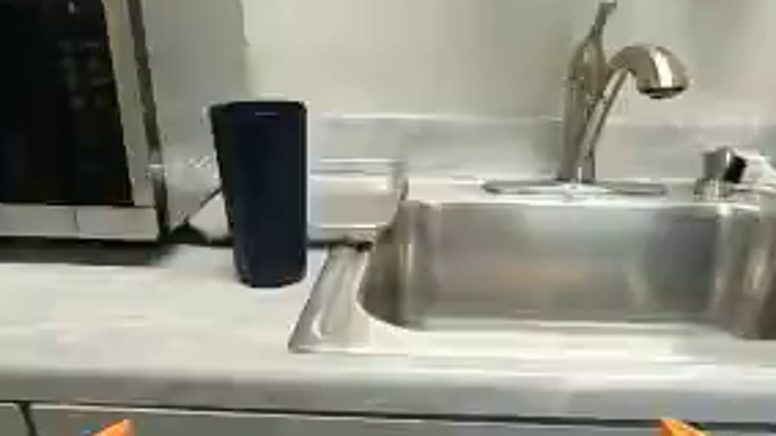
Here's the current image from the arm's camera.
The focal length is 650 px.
Operator: Tell me the x, y and z of the dark cup as seen from the camera, in mm, with x right, y down, z forward.
Robot: (-116, -145, 584)
